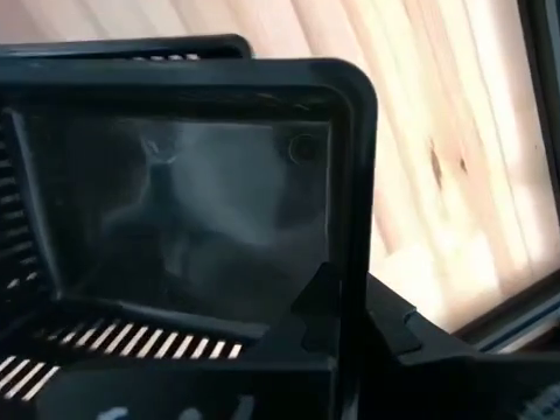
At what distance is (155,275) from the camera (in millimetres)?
175

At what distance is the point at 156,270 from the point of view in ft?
0.572

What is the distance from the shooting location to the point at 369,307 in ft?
0.248

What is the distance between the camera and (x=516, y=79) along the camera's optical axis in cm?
23.7

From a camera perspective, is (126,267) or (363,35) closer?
(126,267)

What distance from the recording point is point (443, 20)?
0.720 feet

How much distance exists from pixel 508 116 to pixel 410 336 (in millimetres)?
240

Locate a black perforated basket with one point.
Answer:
[169,210]

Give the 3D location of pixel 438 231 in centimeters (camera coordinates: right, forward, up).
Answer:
(11.2, 25.8, -1.5)

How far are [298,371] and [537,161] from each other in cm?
29.5

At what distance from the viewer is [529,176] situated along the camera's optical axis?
0.261 meters

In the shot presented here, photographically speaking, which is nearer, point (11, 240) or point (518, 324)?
point (11, 240)

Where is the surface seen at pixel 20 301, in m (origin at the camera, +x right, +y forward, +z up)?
(-0.117, 0.178, -0.041)

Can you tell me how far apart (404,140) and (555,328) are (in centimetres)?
22.6

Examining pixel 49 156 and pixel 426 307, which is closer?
pixel 49 156

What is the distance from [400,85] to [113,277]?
0.190m

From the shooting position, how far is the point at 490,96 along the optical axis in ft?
0.778

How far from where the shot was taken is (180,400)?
0.117ft
